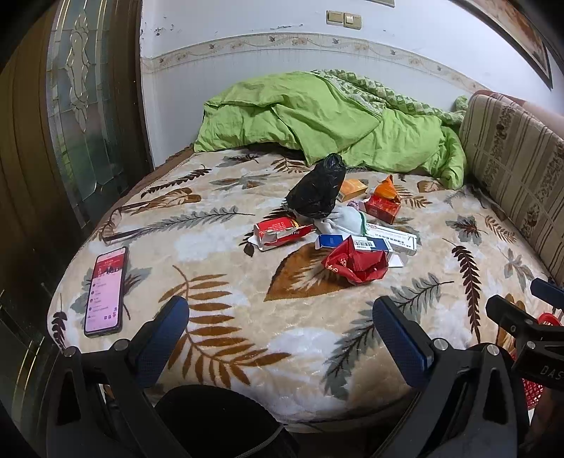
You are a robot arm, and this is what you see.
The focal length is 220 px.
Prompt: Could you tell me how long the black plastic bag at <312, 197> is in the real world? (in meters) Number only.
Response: 0.109

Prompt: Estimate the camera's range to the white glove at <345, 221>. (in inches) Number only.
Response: 13.9

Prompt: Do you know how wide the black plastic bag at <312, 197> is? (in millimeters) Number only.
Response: 64

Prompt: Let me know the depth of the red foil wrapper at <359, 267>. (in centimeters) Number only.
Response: 26.7

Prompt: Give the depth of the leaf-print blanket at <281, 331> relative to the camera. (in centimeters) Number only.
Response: 22.5

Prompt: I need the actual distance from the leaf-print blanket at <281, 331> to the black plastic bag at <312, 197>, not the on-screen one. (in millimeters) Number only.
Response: 209

